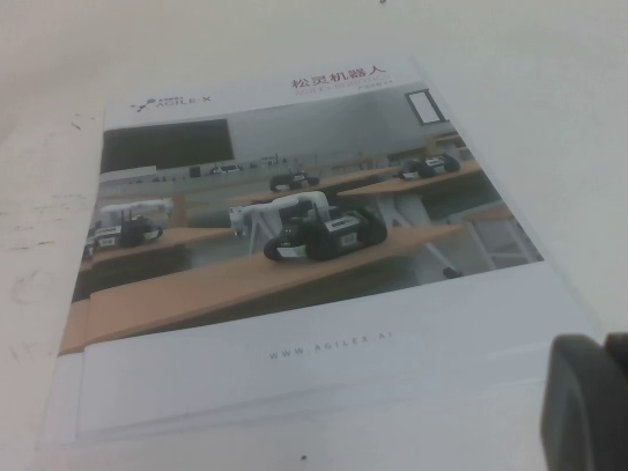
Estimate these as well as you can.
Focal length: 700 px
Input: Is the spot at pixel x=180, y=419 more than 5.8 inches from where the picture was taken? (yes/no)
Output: Yes.
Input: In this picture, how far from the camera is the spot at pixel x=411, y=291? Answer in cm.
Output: Close to 32.2 centimeters.
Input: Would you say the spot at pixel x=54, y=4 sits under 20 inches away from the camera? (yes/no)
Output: No.
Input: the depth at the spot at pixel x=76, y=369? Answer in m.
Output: The spot at pixel x=76, y=369 sits about 0.306 meters away.
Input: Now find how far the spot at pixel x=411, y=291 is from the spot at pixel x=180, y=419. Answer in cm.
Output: My estimate is 11.7 centimeters.
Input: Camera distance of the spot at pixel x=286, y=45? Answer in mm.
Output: That's 553 millimeters.
